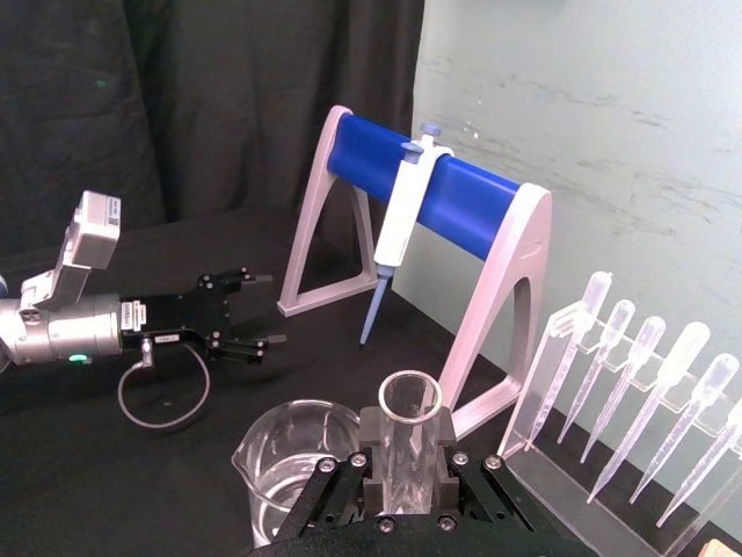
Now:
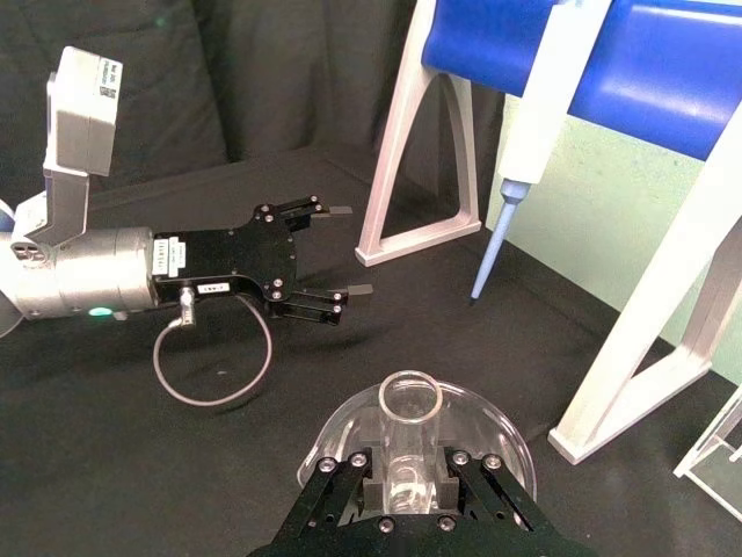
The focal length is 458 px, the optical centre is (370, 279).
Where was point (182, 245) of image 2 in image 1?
[143, 307]
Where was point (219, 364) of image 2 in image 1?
[165, 397]
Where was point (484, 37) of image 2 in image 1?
[367, 161]
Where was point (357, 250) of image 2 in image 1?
[279, 303]
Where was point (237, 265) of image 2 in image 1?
[185, 321]
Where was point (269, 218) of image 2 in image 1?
[210, 285]
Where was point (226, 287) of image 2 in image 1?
[177, 337]
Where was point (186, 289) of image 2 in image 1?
[146, 340]
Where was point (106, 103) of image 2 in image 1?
[112, 228]
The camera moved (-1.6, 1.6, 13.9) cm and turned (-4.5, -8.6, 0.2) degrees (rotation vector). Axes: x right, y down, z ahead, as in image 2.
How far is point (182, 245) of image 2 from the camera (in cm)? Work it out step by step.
Match in image 1: (143, 307)
Lens distortion: small
Without the rotation = (143, 307) rotated by (4.5, 8.6, -0.2) degrees = (224, 271)
Parallax in x = 224 - 182 = 42 px
Pixels from centre = 224 - 370 = -146 px
Depth = (focal length * move right - pixels from centre * move ahead) / parallax = (458 * (-1.6) - (-146) * 13.9) / 42 = (-732.8 - (-2029.4)) / 42 = 1296.6 / 42 = 30.9 cm
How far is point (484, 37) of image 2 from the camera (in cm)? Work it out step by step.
Match in image 1: (367, 161)
Lens distortion: small
Without the rotation = (367, 161) rotated by (4.5, 8.6, -0.2) degrees = (437, 120)
Parallax in y = 120 - 37 = 83 px
Pixels from centre = 120 - 279 = -159 px
Depth = (focal length * move down - pixels from centre * move ahead) / parallax = (458 * 1.6 - (-159) * 13.9) / 83 = (732.8 - (-2210.1)) / 83 = 2942.9 / 83 = 35.5 cm
